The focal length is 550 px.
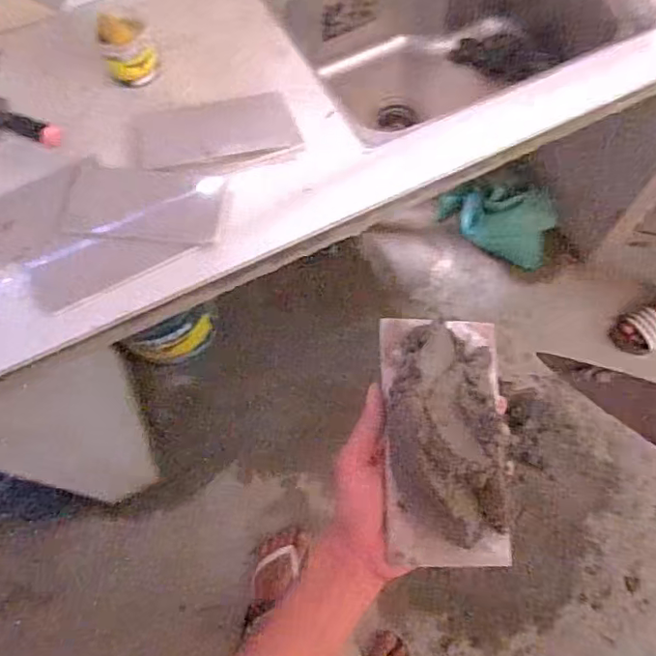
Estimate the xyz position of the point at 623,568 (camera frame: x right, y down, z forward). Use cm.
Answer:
(71.5, 58.2, 132.2)

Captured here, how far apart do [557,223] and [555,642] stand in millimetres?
1059

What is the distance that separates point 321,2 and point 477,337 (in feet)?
2.53

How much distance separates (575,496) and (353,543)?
1.14 m

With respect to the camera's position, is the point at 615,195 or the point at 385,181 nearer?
the point at 385,181

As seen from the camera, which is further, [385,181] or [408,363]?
[385,181]

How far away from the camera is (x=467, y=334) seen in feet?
1.57

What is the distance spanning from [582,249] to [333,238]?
1.02m

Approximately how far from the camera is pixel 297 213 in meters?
0.75

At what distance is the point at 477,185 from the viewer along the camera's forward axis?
1569 mm

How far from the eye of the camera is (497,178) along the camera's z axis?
5.044ft

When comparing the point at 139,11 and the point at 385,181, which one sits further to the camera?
the point at 139,11

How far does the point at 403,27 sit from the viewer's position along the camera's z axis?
1080 mm

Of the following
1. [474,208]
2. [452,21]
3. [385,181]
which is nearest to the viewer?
[385,181]

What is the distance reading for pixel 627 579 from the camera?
1.31m

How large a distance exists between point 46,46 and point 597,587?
1.57 m

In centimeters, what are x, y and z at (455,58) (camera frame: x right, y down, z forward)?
(26.7, -56.4, 114.9)

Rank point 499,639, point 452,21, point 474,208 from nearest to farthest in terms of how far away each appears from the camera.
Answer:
point 452,21 < point 499,639 < point 474,208

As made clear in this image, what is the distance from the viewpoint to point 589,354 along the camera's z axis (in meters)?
1.61

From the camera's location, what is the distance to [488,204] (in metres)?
1.58

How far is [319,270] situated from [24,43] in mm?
1041

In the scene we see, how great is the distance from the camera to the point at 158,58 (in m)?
0.80

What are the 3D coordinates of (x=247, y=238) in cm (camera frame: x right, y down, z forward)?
(-10.6, -11.9, 72.3)
